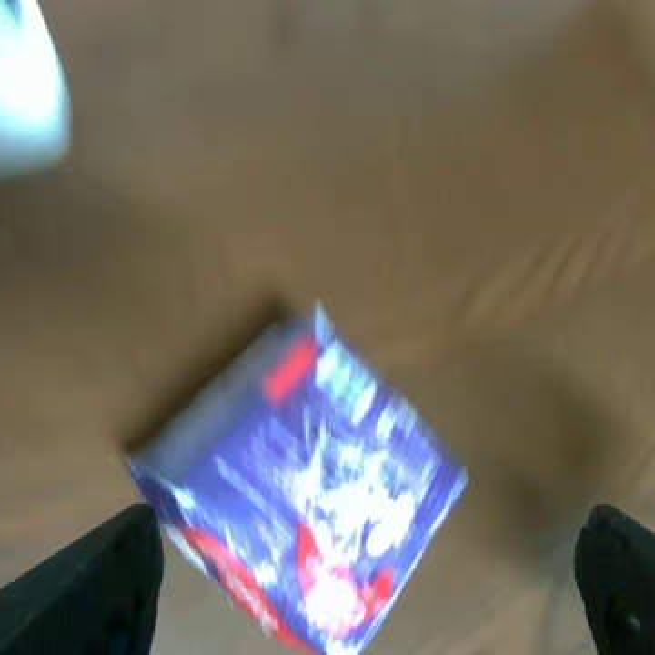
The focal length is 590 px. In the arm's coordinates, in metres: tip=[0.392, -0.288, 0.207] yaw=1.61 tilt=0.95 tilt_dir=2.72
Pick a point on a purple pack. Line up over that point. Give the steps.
Purple pack: pixel (301, 481)
Going straight down, the gripper lands at: (118, 542)
Offset right in the picture ≈ 0.061 m
Offset up in the picture ≈ 0.026 m
Picture right, in the arm's axes = (cos(yaw), sin(yaw)) = (cos(1.61), sin(1.61)) = (-0.039, 0.999)
Picture up, in the arm's axes = (-sin(yaw), cos(yaw)) = (-0.999, -0.039)
Move = offset right × picture right + offset up × picture up = 0.061 × (-0.039, 0.999) + 0.026 × (-0.999, -0.039) = (-0.028, 0.060) m
Target = tip + move = (0.392, -0.288) + (-0.028, 0.060) = (0.364, -0.228) m
Distance to move = √((-0.028)² + 0.060²) = 0.066 m
Lined up already (within 0.02 m)? 0.066 ≥ 0.02, so no
